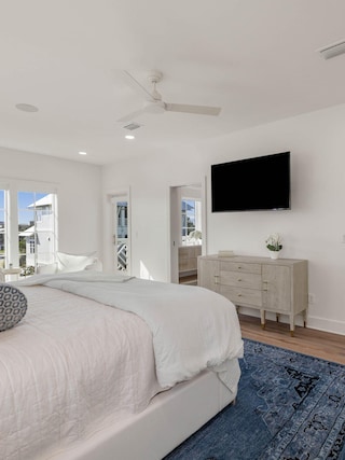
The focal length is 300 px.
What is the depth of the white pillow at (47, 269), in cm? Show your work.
Endpoints: (36, 270), (58, 268)
Actual span ≈ 34.8 cm
Span in pixels = √((58 - 36)² + (270 - 268)²) = 22 px
Depth = focal length · actual span / span in pixels = 300 · 34.8 / 22 = 474.5 cm
